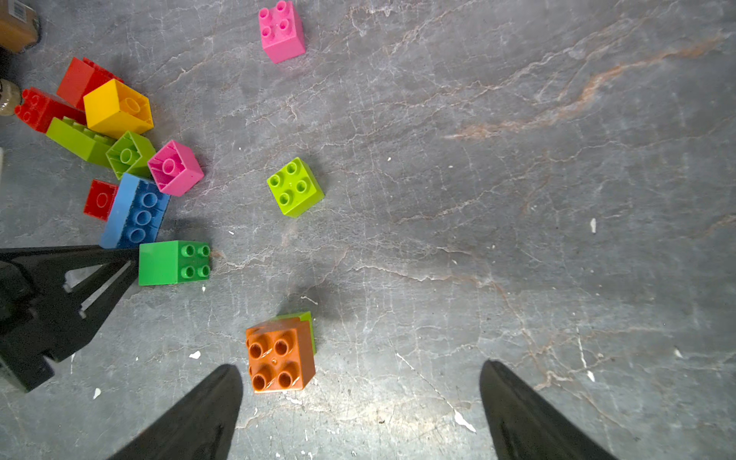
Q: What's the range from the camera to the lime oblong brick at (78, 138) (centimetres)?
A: About 23.7 cm from the camera.
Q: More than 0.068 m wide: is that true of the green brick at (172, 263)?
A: nope
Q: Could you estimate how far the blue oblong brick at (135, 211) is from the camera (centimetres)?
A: Around 22.0 cm.
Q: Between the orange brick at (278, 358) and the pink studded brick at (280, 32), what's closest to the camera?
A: I'd say the orange brick.
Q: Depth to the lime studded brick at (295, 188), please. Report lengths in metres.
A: Maybe 0.199 m.
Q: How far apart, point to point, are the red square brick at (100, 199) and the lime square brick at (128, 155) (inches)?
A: 1.8 in or so.
